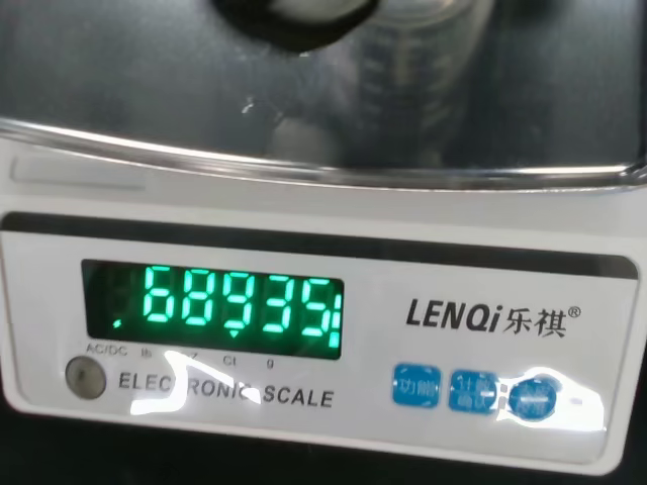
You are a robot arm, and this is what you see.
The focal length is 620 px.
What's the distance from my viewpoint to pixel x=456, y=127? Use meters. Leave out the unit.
0.158
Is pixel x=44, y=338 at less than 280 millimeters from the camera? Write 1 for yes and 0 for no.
1
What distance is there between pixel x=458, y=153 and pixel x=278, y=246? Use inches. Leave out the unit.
2.2
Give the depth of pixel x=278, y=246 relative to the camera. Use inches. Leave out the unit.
6.8
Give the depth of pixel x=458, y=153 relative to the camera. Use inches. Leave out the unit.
6.2
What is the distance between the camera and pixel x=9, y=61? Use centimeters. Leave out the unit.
16.9
